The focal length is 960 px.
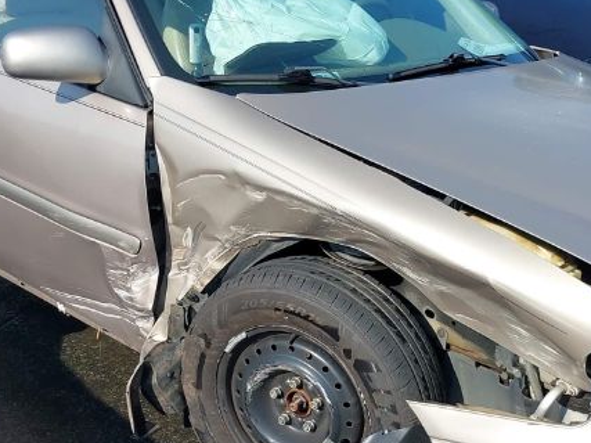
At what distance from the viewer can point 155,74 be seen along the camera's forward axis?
279 cm

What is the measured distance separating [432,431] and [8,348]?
2.26 m

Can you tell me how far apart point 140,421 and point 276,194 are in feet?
2.85

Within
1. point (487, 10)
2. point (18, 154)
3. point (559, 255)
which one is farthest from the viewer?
point (487, 10)

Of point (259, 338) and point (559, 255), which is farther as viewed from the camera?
point (259, 338)

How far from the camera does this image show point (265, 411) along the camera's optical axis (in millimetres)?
2705

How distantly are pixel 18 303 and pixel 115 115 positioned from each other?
1.66 meters

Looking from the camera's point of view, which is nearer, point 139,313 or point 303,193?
point 303,193

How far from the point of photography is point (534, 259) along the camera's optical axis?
208 centimetres

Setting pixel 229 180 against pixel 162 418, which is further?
pixel 162 418

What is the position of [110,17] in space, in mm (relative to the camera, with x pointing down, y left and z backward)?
(-597, 539, -2938)

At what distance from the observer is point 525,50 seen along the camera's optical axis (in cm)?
355

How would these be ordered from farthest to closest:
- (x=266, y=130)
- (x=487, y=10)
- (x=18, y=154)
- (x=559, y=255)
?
1. (x=487, y=10)
2. (x=18, y=154)
3. (x=266, y=130)
4. (x=559, y=255)

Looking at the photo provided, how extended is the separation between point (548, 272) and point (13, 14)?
215 cm

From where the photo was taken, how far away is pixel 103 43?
2.89 meters

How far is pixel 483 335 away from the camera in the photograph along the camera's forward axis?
2.24 meters

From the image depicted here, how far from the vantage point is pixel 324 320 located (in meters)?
2.40

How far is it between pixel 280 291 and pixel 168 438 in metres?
0.98

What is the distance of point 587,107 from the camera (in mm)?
2943

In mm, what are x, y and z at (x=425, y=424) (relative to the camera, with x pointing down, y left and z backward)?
(442, -283, -2069)

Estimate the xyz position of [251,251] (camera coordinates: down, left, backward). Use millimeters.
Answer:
(84, 121, -2711)

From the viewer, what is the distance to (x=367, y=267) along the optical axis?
250cm

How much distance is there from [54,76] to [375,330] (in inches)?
46.0
